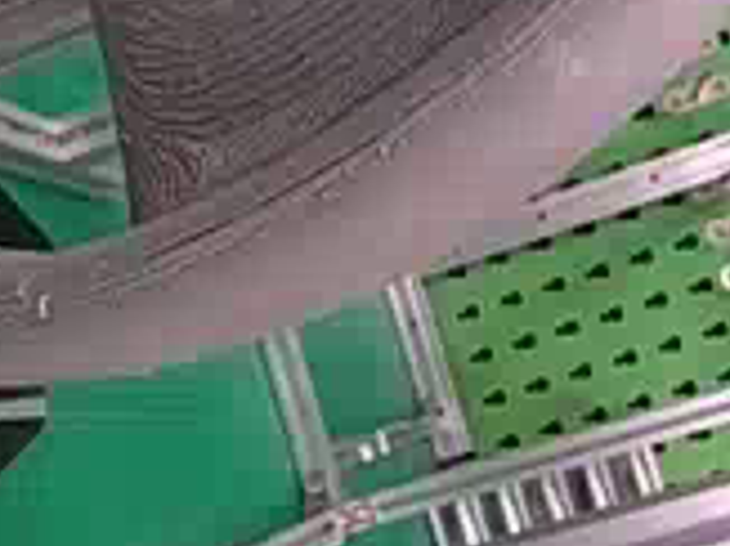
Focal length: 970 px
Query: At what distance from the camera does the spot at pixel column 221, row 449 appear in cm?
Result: 55.0 cm
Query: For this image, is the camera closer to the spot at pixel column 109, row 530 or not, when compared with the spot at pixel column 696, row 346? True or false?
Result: true
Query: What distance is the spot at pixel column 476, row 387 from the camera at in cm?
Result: 107.1 cm
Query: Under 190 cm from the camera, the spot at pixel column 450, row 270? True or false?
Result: true
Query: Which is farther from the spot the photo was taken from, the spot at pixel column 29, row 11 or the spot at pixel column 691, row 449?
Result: the spot at pixel column 691, row 449
